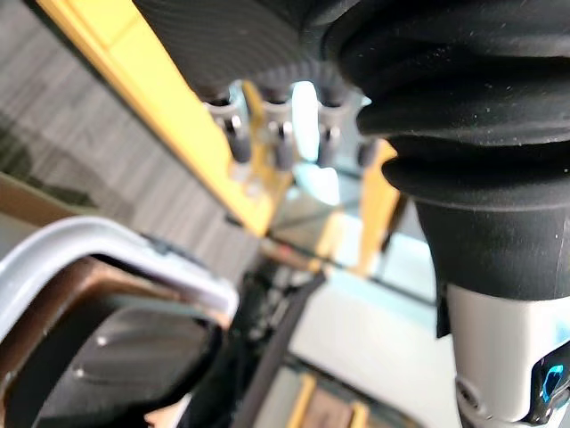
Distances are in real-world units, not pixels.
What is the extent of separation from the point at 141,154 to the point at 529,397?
0.883 m

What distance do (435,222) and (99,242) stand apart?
24.7 cm

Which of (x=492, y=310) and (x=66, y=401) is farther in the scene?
(x=66, y=401)

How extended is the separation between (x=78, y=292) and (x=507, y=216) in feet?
0.905

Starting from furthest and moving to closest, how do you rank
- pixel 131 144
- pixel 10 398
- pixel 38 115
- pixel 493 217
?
1. pixel 131 144
2. pixel 38 115
3. pixel 10 398
4. pixel 493 217

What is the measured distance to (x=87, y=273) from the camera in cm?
22.3

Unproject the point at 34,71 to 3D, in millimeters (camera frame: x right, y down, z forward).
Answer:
(-482, -280, 495)

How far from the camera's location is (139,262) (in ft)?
0.882

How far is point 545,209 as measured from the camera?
0.063 metres

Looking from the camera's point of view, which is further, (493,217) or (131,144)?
(131,144)

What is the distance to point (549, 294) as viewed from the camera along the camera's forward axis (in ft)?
0.251

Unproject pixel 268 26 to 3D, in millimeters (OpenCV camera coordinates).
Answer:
(-7, -51, 70)

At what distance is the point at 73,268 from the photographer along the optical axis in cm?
21.9

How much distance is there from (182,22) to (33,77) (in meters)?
0.658

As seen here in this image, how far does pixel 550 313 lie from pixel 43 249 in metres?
0.285

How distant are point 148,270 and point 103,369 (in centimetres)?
9.3

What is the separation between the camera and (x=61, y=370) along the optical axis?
192 millimetres

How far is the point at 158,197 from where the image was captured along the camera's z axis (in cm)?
88.6

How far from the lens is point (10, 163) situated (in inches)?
20.35

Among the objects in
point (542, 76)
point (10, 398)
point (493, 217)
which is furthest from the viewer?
point (10, 398)

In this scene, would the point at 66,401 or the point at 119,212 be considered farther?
the point at 119,212

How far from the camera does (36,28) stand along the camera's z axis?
0.472 meters

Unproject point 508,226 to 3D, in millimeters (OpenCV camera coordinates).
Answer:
(55, 1, 69)
